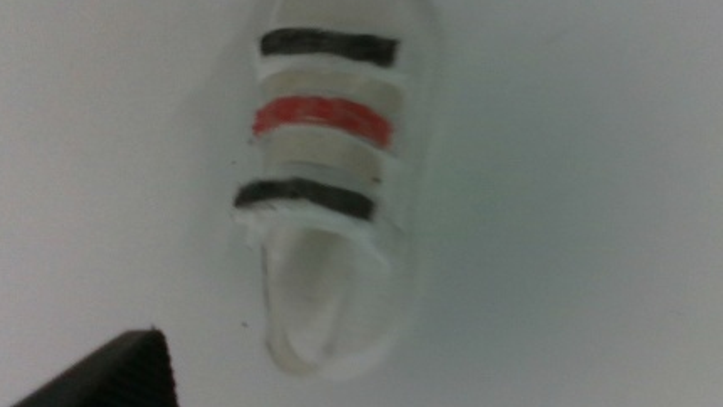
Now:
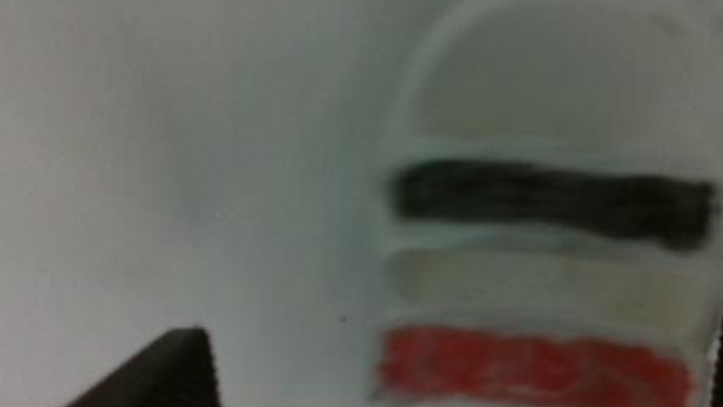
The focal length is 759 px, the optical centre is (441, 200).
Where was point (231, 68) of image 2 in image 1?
[200, 31]
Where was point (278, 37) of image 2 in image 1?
[229, 12]
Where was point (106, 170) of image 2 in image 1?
[120, 96]
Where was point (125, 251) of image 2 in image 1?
[126, 149]
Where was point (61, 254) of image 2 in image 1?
[85, 153]
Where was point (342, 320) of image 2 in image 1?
hidden
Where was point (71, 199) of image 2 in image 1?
[95, 115]
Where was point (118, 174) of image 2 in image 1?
[127, 98]
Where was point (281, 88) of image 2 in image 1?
[229, 42]
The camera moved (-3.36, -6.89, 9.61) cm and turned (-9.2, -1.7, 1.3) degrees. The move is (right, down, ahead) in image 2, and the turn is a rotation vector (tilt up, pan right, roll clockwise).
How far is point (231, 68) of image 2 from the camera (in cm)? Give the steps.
In image 1: (200, 31)
Lens distortion: small
With the camera's turn undone = (200, 31) rotated by (9.2, 1.7, -1.3) degrees = (208, -95)
Parallax in y = -95 - 68 = -163 px
Pixels from centre = -95 - 200 = -295 px
Depth = (focal length · move down - pixels from centre · move ahead) / parallax = (759 · (-6.89) - (-295) · 9.61) / (-163) = (-5229.51 - (-2834.95)) / (-163) = -2394.56 / (-163) = 14.7 cm
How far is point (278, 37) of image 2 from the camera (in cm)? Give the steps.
In image 1: (229, 12)
Lens distortion: small
With the camera's turn undone = (229, 12) rotated by (9.2, 1.7, -1.3) degrees = (236, -117)
Parallax in y = -117 - 37 = -154 px
Pixels from centre = -117 - 200 = -317 px
Depth = (focal length · move down - pixels from centre · move ahead) / parallax = (759 · (-6.89) - (-317) · 9.61) / (-154) = (-5229.51 - (-3046.37)) / (-154) = -2183.14 / (-154) = 14.2 cm
